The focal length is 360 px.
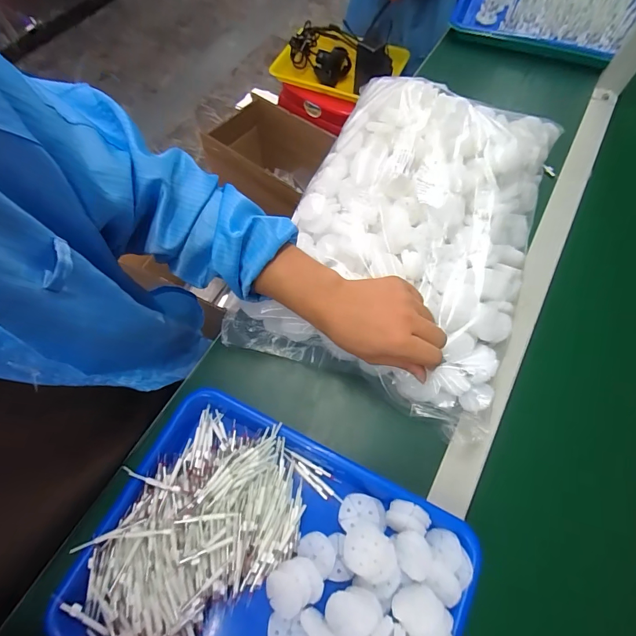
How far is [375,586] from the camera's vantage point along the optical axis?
0.327m

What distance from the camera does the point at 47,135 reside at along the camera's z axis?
0.231 m

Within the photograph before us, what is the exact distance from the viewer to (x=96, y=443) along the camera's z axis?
0.355 m

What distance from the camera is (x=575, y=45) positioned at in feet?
2.190

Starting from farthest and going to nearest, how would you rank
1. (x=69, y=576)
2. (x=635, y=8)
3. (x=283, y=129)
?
1. (x=283, y=129)
2. (x=635, y=8)
3. (x=69, y=576)

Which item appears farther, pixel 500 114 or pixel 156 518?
pixel 500 114

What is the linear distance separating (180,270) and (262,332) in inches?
4.57

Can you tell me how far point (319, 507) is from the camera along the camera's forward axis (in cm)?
41.7

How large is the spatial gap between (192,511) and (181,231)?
266mm

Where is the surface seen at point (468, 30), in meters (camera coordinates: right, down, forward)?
(0.288, -0.548, 0.692)

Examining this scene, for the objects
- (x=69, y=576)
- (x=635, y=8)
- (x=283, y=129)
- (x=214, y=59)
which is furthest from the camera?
(x=214, y=59)

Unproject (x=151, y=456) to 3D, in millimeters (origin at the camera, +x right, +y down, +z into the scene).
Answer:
(-173, 144, 378)

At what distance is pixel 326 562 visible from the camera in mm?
338

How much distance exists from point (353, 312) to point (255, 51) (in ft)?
6.119

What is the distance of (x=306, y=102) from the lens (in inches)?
38.16

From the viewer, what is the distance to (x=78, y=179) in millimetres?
255

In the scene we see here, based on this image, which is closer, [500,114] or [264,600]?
[264,600]

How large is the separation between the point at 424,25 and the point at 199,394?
1148mm

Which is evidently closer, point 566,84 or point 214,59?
point 566,84

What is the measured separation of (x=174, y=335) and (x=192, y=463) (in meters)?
0.147

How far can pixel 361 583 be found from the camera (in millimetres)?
332

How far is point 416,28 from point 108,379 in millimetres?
1191

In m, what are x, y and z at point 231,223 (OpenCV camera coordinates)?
(-0.083, -0.092, 0.352)
